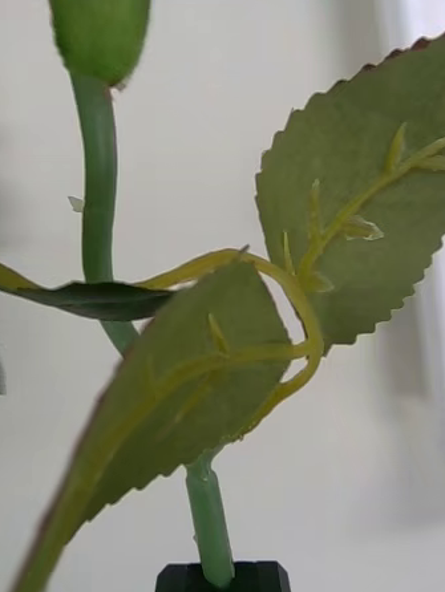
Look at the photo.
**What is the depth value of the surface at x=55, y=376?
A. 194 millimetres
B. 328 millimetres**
B

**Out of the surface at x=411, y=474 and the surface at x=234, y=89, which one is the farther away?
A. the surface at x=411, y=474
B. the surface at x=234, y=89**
A

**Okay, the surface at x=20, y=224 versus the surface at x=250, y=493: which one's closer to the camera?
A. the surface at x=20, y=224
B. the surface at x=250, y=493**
A

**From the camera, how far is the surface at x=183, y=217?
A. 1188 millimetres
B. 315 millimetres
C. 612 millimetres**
B

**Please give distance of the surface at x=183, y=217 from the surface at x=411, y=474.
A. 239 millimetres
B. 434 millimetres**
A

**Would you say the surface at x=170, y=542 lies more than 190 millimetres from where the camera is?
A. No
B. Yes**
B

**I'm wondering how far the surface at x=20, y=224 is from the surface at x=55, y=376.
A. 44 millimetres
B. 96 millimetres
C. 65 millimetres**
B

